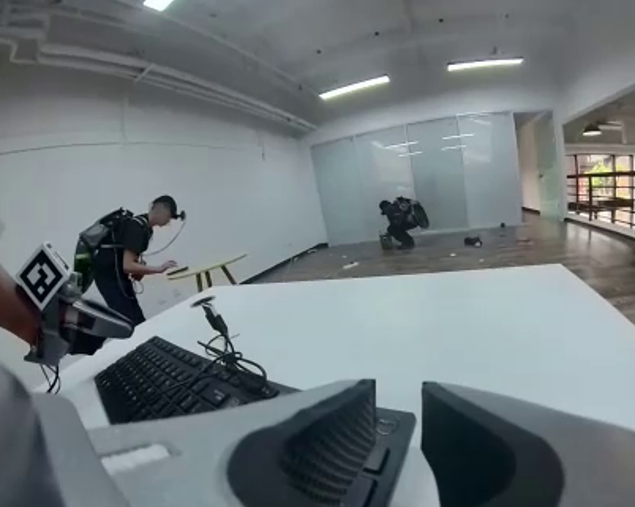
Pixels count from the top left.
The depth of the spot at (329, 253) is 14.3 ft.
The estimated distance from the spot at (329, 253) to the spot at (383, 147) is 7.1 ft.
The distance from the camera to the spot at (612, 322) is 0.4 ft.
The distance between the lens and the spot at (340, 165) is 15.0 ft.
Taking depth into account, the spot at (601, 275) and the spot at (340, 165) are 14.4 ft apart.
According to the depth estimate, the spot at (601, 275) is 3.5 ft from the camera.
